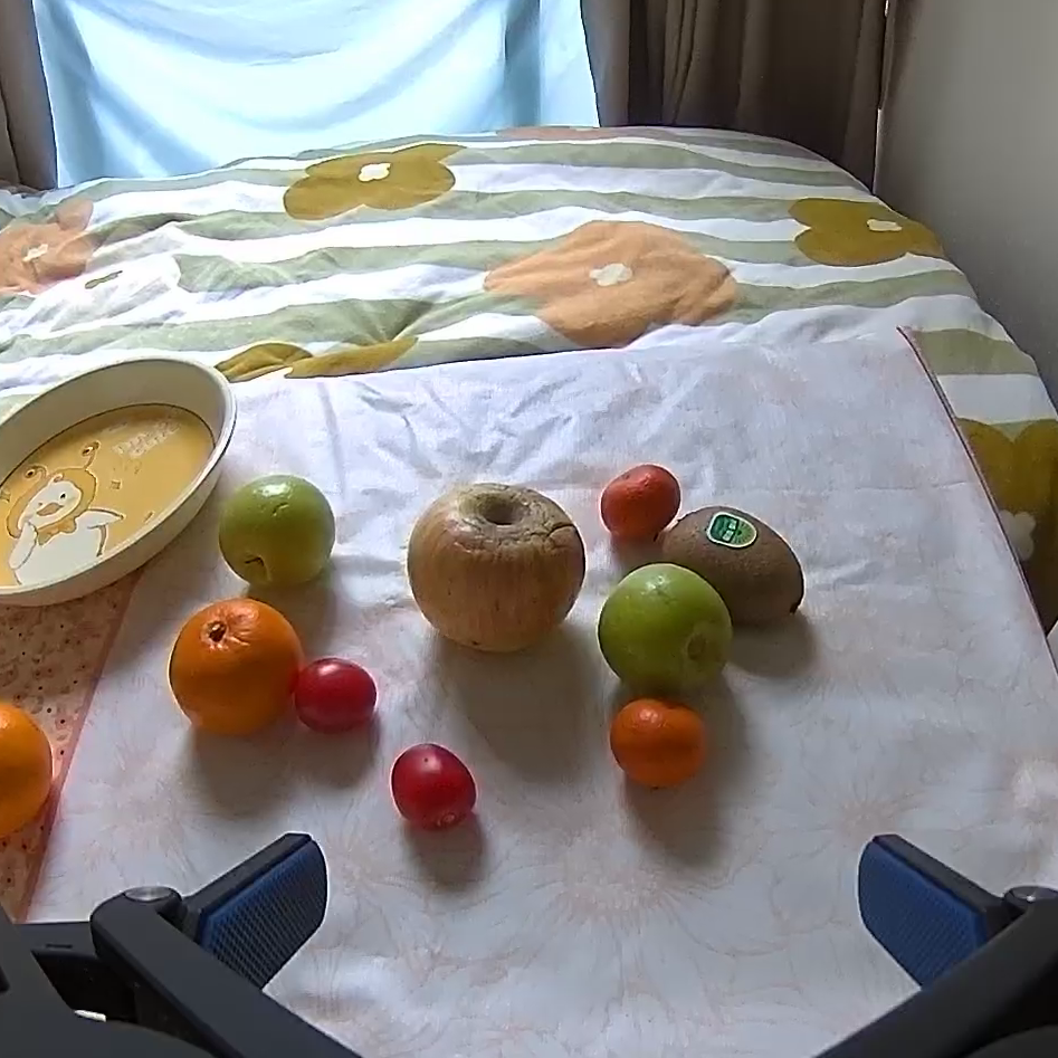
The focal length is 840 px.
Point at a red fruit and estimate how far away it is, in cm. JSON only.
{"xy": [429, 783], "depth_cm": 29.9}
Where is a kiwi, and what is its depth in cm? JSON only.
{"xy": [733, 551], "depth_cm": 35.3}
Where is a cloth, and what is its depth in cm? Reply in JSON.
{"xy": [771, 46], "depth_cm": 122.8}
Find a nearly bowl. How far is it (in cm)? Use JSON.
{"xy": [101, 470], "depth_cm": 43.3}
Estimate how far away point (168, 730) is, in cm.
33.5
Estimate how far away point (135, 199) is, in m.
1.07
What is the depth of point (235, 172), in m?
1.12
